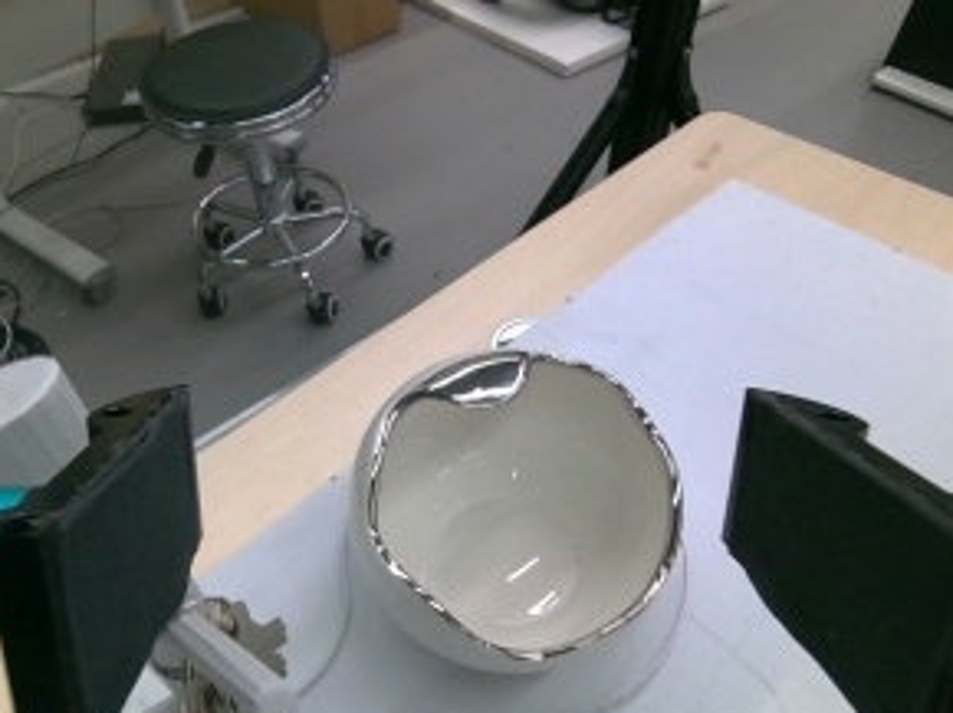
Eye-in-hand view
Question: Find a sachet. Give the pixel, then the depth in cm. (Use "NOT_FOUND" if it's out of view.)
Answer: NOT_FOUND

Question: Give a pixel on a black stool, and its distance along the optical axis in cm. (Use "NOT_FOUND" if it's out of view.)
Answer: (241,83), 109 cm

